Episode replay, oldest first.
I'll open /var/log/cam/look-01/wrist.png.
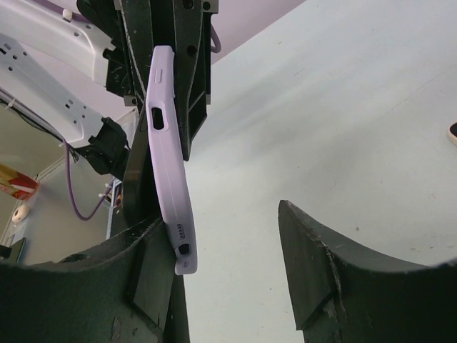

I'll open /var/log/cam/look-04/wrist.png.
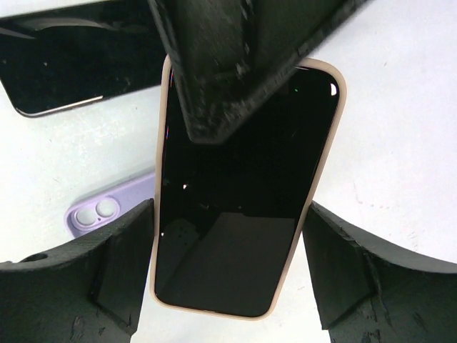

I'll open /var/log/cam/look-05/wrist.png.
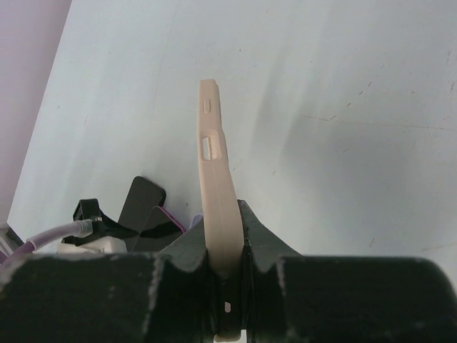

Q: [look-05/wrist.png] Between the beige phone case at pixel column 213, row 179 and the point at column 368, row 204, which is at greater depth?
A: the point at column 368, row 204
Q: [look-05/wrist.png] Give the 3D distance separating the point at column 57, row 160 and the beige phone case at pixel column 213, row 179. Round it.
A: ~25 in
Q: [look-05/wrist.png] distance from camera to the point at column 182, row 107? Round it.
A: ~16 in
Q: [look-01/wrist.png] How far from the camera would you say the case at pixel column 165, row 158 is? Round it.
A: ~5 in
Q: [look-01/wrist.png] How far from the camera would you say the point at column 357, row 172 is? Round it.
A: ~14 in
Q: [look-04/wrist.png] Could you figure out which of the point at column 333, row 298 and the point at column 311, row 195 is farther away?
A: the point at column 311, row 195
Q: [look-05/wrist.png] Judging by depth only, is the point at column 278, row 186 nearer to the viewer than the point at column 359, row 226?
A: no
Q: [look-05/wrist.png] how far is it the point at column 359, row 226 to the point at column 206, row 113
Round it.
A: ~8 in
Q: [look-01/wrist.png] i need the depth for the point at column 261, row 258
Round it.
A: ~14 in
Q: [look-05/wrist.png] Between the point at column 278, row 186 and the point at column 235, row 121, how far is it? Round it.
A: ~4 in
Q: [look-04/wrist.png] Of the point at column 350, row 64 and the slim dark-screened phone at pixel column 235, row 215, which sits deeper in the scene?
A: the point at column 350, row 64
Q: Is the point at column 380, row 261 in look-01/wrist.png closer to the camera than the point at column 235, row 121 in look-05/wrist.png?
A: yes
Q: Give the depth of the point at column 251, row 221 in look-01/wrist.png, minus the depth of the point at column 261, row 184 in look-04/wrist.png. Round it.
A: 11 in
